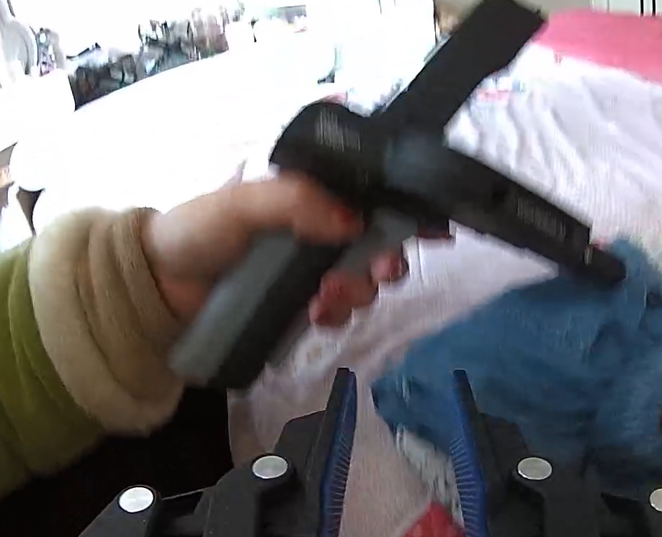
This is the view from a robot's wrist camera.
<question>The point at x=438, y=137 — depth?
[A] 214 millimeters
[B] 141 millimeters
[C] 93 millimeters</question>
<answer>[B] 141 millimeters</answer>
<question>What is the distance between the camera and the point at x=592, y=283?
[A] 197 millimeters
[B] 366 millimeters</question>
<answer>[A] 197 millimeters</answer>
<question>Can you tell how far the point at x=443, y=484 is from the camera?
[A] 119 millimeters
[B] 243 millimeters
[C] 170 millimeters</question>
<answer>[C] 170 millimeters</answer>
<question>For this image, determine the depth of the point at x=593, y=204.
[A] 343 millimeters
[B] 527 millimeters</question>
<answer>[A] 343 millimeters</answer>
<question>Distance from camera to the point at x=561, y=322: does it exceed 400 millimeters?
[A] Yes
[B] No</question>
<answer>[B] No</answer>
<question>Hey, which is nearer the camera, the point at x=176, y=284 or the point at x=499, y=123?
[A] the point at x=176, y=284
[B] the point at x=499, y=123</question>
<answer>[A] the point at x=176, y=284</answer>
